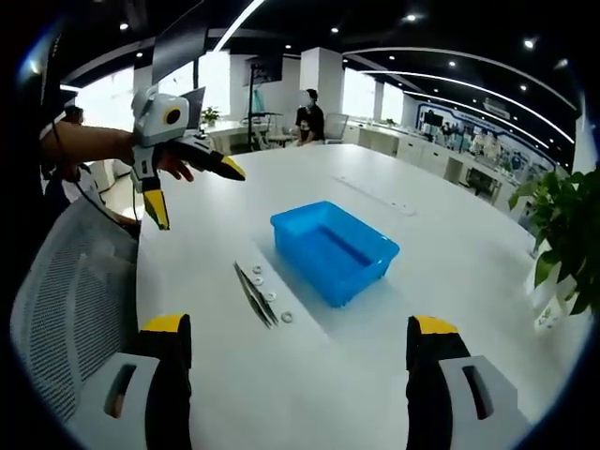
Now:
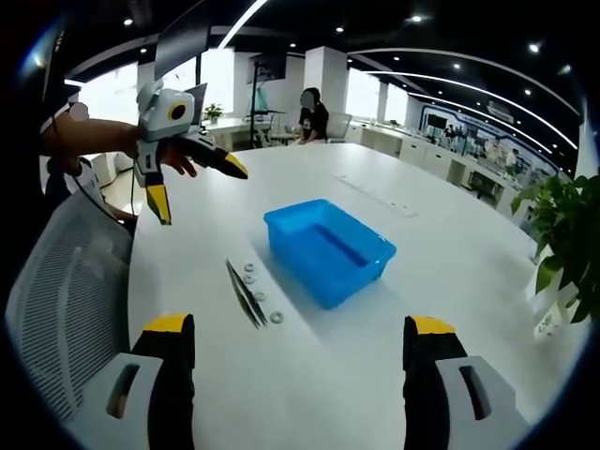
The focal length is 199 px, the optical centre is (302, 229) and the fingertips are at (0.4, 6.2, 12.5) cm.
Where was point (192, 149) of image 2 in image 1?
[188, 153]
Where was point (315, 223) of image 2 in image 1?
[320, 225]
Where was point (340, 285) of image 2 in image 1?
[346, 284]
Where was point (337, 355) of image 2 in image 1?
[346, 352]
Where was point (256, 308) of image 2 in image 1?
[267, 308]
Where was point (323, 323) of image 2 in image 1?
[332, 322]
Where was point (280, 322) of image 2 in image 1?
[291, 322]
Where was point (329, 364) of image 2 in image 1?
[339, 361]
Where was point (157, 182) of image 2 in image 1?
[154, 187]
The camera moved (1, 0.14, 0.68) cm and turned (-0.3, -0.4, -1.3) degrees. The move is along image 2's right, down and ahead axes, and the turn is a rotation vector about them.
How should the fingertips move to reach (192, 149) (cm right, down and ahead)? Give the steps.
Same point in image 1: (188, 153)
Lens distortion: too large to triangulate
Estimated depth: about 23.0 cm
Right of the camera: about -15.2 cm
Down from the camera: about -11.1 cm
From the fingertips = (right, down, depth) - fingertips = (-15.2, -11.1, 23.0) - (0.4, 6.2, 12.5) = (-15.6, -17.3, 10.5) cm
Between the fingers? no
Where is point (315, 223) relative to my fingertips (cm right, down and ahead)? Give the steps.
Same point in image 1: (320, 225)
Lens distortion: small
Without the rotation = (320, 225) rotated by (0.3, 0.4, 1.3) degrees = (322, 224)
Parallax in x = 322 - 315 = 7 px, too small to triangulate
Estimated depth: about 36.3 cm
Right of the camera: about 2.5 cm
Down from the camera: about -1.0 cm
From the fingertips = (right, down, depth) - fingertips = (2.5, -1.0, 36.3) - (0.4, 6.2, 12.5) = (2.1, -7.2, 23.8) cm
Between the fingers? no
